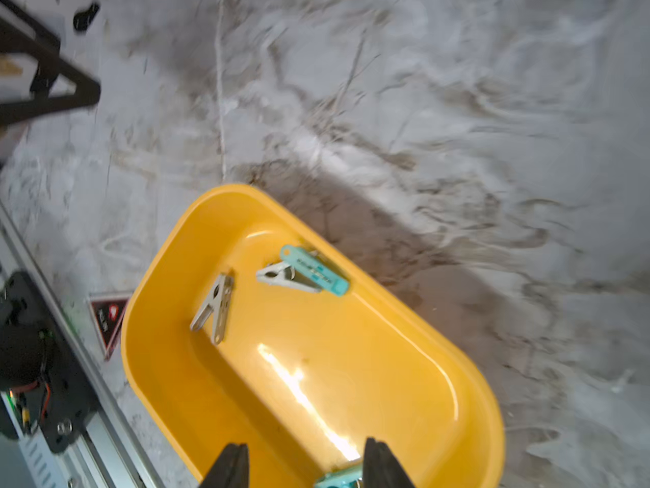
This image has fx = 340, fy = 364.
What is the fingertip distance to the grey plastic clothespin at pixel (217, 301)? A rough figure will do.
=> 0.22 meters
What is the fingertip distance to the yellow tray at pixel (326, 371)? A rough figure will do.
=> 0.17 meters
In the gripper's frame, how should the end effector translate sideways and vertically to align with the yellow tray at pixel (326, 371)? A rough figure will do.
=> right by 0.01 meters, down by 0.10 meters
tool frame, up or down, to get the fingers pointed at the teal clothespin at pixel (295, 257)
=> down
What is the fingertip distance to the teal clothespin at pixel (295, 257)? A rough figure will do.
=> 0.19 meters
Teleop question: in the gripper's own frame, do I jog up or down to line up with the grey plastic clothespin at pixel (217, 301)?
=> down
